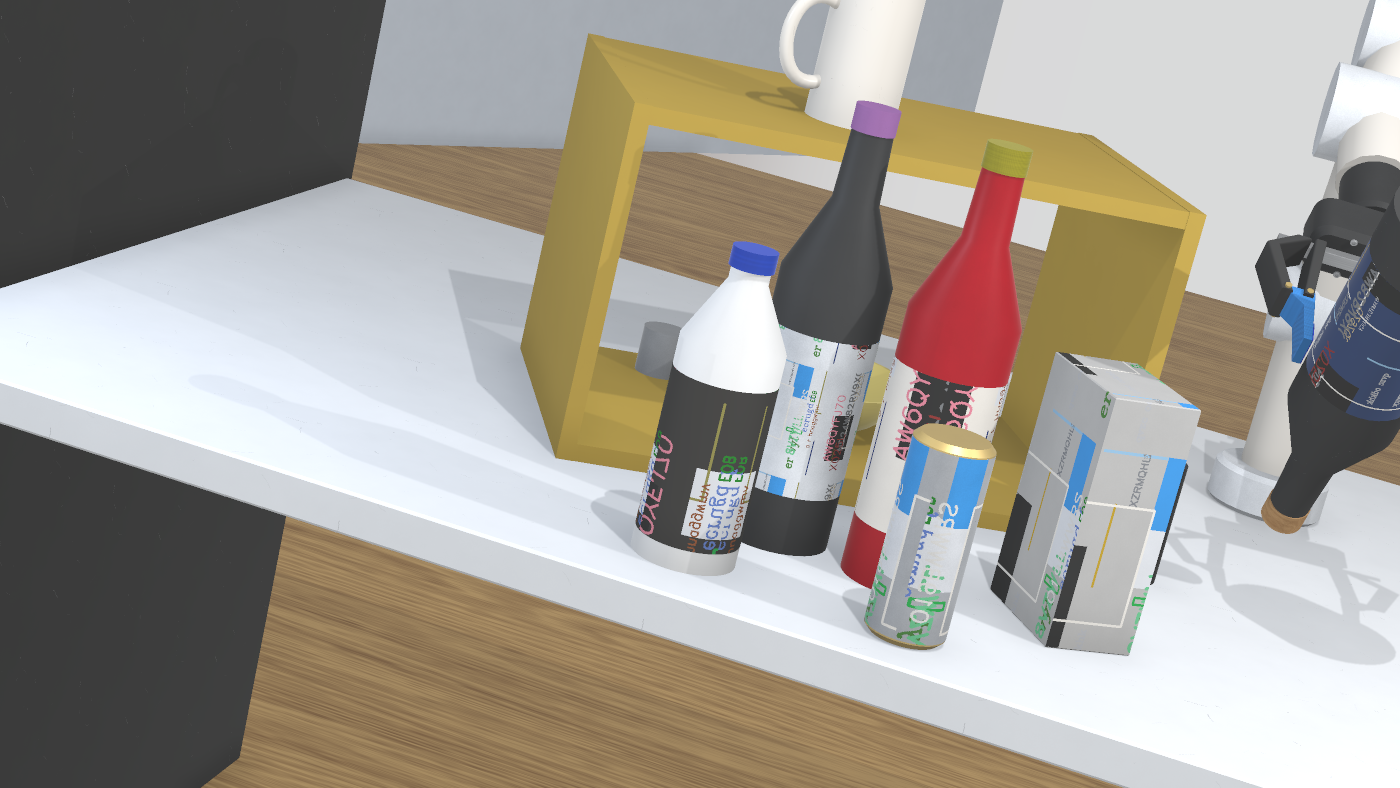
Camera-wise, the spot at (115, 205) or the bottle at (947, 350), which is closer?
the bottle at (947, 350)
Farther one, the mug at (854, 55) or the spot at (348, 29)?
the spot at (348, 29)
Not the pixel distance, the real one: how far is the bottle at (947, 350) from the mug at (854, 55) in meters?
0.3 metres
